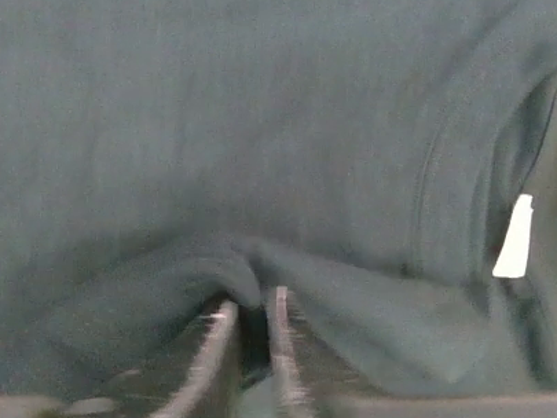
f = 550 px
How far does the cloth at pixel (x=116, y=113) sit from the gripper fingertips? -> 8.9 cm
